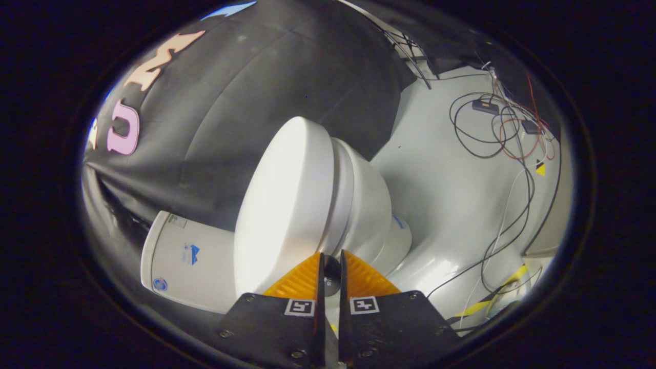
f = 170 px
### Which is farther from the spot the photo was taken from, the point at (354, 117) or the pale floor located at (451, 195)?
The more distant is the point at (354, 117).

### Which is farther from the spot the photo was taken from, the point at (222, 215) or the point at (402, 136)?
The more distant is the point at (222, 215).

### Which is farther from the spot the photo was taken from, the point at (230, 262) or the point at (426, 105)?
The more distant is the point at (426, 105).

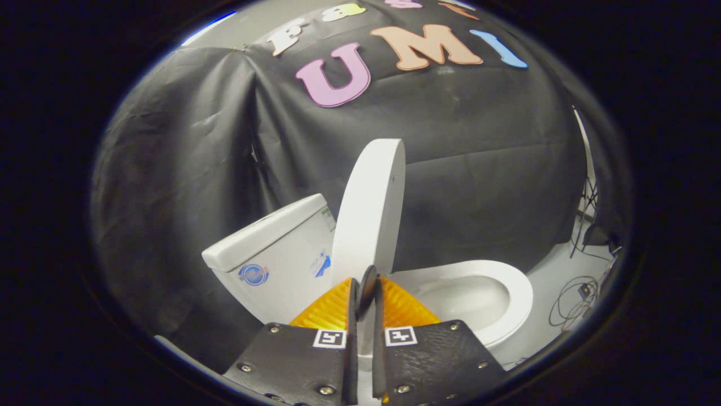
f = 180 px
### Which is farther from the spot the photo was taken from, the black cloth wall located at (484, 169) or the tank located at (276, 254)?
The more distant is the black cloth wall.

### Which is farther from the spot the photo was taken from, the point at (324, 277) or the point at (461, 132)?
The more distant is the point at (461, 132).

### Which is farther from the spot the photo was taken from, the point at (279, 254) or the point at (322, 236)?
The more distant is the point at (322, 236).

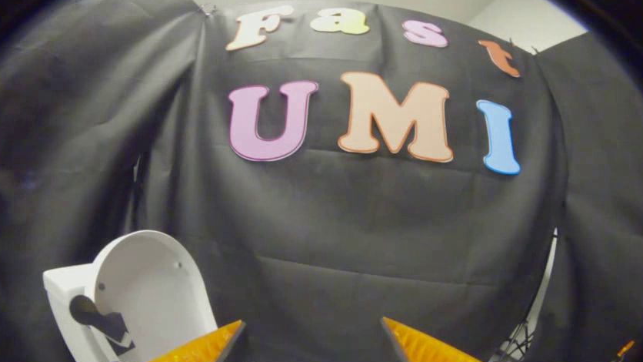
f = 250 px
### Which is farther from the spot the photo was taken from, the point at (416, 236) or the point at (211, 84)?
The more distant is the point at (211, 84).

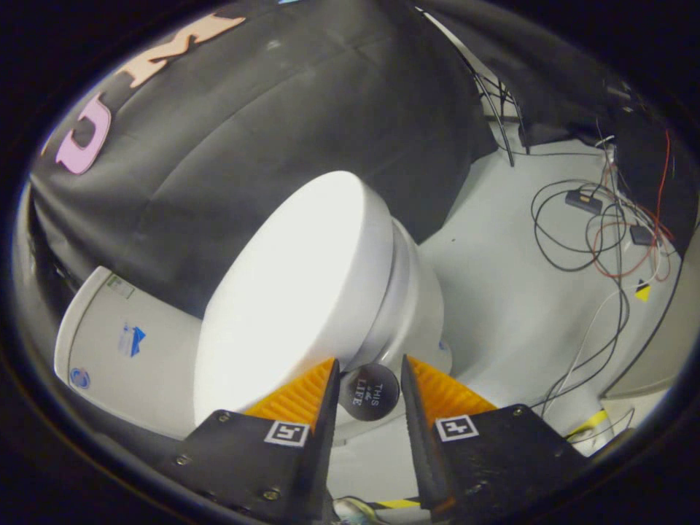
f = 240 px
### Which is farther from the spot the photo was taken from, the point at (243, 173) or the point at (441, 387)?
The more distant is the point at (243, 173).

